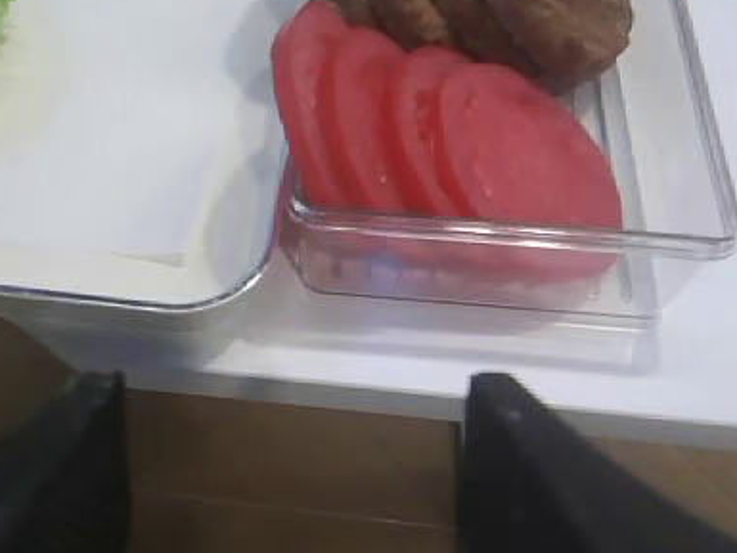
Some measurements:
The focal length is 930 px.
the point at <693, 356> observed depth:
32 cm.
d(the point at <693, 356>, the point at <165, 475>):
92 cm.
the point at <536, 10> z-depth:
32 cm.
dist the point at <536, 10> to the point at <198, 511>:
91 cm.
estimated 3D distance, the point at <728, 381> to the point at <385, 69>:
15 cm.
the point at <728, 381> depth (from camera):
31 cm.
camera depth of the point at <198, 511>:
111 cm.
